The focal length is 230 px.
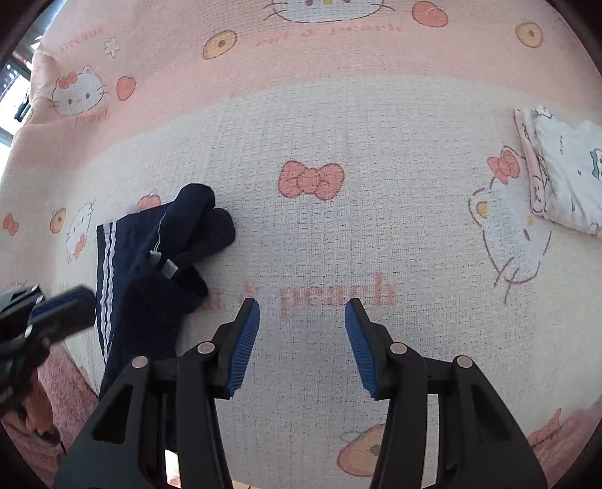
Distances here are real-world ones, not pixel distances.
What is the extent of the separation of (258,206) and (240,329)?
12.0cm

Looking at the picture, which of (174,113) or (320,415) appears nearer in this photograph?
(320,415)

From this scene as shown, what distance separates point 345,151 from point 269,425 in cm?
23.4

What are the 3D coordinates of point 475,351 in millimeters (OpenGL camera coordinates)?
(129, -74, -123)

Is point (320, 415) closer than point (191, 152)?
Yes

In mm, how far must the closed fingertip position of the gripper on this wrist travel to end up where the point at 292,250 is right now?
57

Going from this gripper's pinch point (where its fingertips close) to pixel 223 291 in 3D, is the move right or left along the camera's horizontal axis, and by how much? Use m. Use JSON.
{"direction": "left", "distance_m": 0.062}

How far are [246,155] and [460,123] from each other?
0.724 feet

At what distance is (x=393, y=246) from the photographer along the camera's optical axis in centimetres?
15.7

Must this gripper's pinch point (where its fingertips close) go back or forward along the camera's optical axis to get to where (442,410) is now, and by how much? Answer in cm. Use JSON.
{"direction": "back", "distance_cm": 7.3}

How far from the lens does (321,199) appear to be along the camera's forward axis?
17.7 cm

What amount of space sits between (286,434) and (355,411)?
0.058 m

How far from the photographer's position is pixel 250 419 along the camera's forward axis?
0.148m

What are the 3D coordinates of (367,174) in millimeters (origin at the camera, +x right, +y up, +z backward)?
(54, 62, -174)

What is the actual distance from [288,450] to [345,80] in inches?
14.39

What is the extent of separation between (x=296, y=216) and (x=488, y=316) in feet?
0.560

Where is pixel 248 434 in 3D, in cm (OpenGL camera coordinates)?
(-4.3, -15.1, -14.5)

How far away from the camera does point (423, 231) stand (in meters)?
0.154

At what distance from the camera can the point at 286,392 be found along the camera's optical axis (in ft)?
0.487

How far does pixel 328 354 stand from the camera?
0.490 feet

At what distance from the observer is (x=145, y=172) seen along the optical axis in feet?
0.794

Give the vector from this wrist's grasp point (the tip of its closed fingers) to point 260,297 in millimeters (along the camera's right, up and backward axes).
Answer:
(-30, 2, -40)

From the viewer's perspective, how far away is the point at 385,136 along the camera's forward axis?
0.590 ft

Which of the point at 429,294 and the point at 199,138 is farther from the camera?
the point at 199,138

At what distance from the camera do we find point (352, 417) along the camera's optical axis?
133mm
